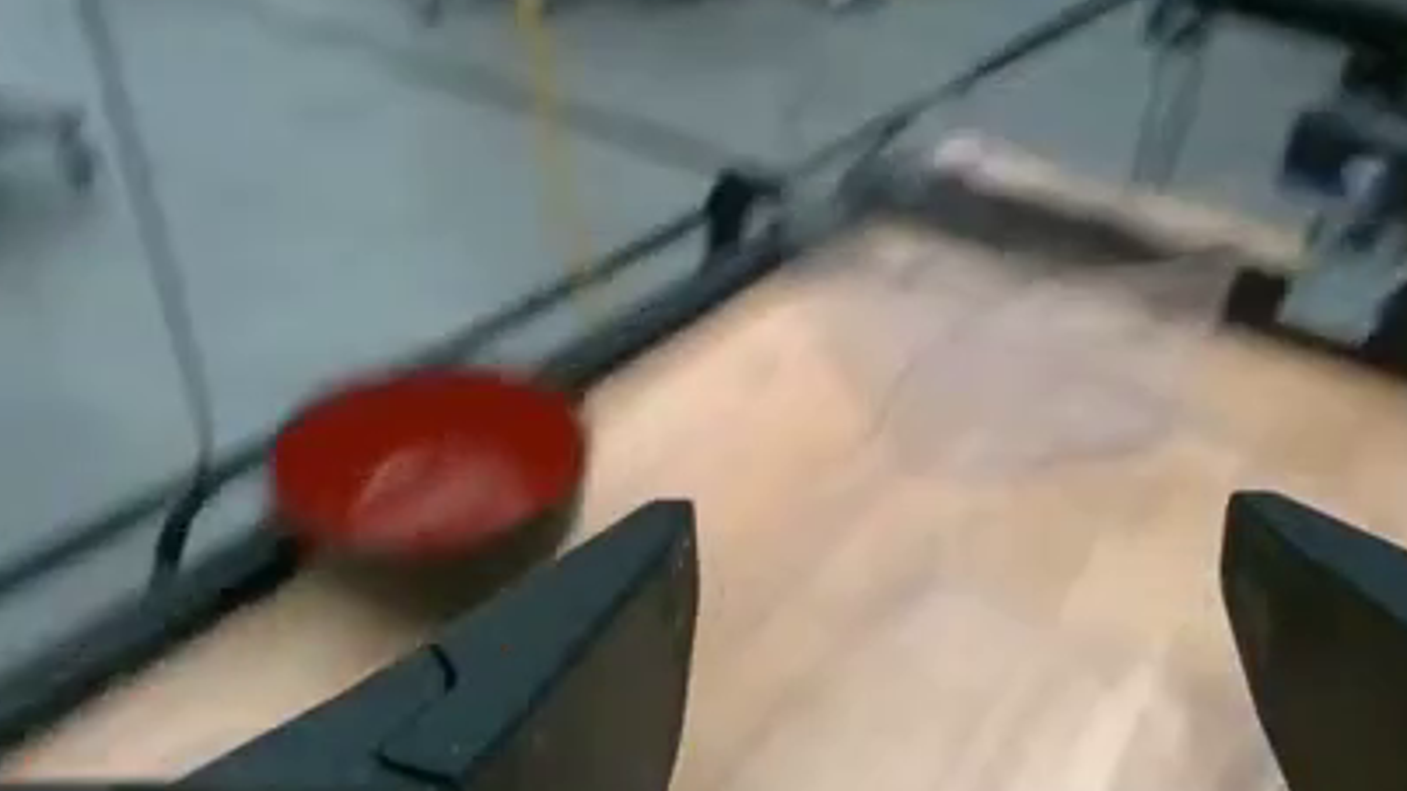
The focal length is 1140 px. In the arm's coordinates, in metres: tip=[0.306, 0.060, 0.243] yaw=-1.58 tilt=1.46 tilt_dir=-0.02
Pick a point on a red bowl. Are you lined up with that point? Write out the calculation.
Red bowl: pixel (428, 463)
Going straight down, the gripper lands: below the image
Offset right in the image ≈ -0.149 m
Offset up in the image ≈ 0.279 m
Image right, in the arm's axes = (cos(yaw), sin(yaw)) = (cos(-1.58), sin(-1.58)) = (-0.009, -1.000)
Image up, in the arm's axes = (-sin(yaw), cos(yaw)) = (1.000, -0.009)
Move = offset right * image right + offset up * image up = -0.149 * (-0.009, -1.000) + 0.279 * (1.000, -0.009) = (0.280, 0.146) m
Goal = tip + move = (0.306, 0.060) + (0.280, 0.146) = (0.586, 0.206) m
Length of the move = sqrt(0.280^2 + 0.146^2) = 0.316 m
Lined up (within 0.02 m)? 0.316 >= 0.02, so no
